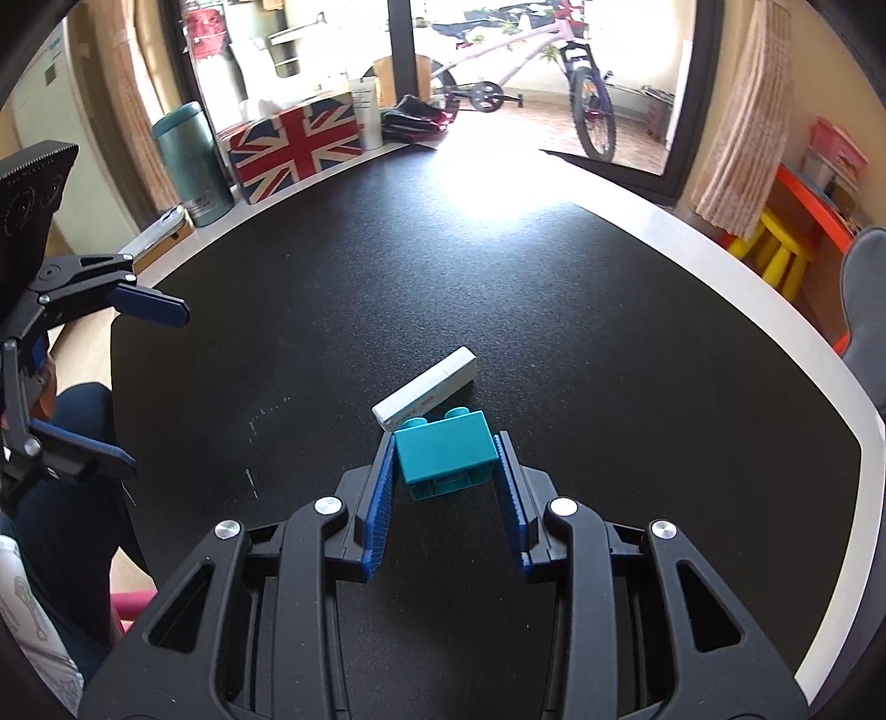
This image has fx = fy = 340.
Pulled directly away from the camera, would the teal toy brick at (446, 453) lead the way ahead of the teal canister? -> No.
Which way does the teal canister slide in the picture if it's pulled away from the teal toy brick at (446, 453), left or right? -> Left.
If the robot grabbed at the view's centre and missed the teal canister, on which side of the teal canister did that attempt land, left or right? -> Right.
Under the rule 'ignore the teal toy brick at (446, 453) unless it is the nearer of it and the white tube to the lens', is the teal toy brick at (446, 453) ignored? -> No.
